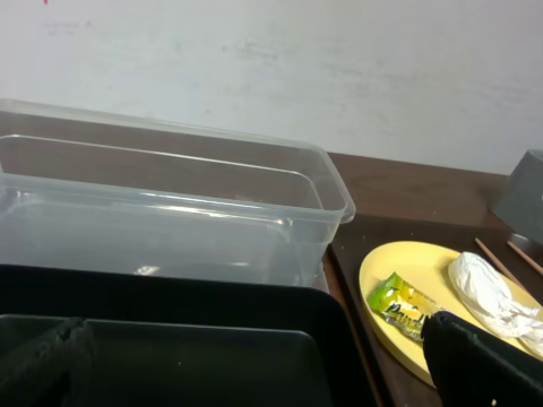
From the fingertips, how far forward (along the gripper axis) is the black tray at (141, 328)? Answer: 13.1 cm
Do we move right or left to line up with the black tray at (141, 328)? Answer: left
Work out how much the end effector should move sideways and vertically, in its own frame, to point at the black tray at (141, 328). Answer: 8.4 cm left; 12.9 cm down
